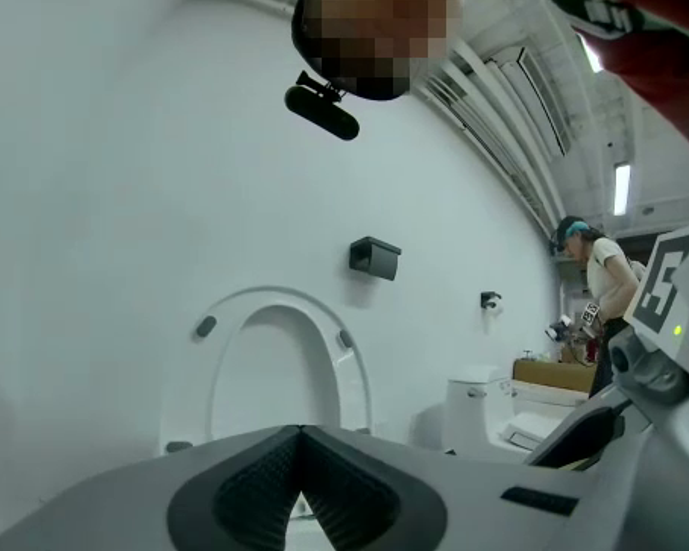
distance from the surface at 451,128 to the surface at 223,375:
231.6 cm
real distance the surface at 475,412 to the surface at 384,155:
122.5 cm
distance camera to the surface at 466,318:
134.1 cm
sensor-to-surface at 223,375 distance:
30.3 cm
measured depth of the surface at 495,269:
173.6 cm
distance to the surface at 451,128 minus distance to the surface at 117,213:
132.6 cm
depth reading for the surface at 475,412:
76.7 cm
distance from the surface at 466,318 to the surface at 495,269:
68.2 cm
